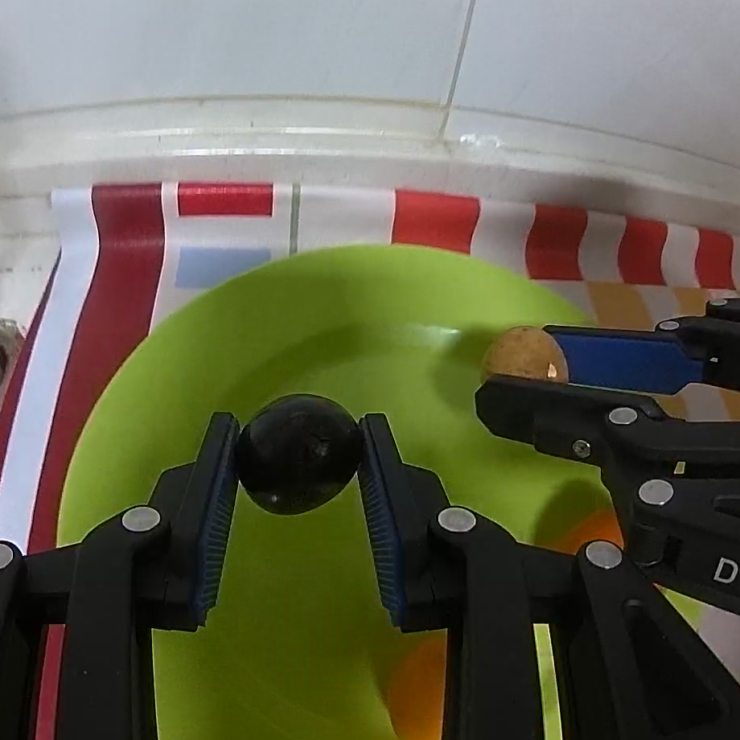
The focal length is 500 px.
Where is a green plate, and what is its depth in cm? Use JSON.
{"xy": [269, 708], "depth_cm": 10.0}
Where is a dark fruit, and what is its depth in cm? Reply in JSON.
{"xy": [301, 446], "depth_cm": 10.4}
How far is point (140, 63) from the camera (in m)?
0.177
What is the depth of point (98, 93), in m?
0.186
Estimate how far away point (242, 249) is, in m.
0.216
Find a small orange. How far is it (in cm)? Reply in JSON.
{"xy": [417, 686], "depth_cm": 9.1}
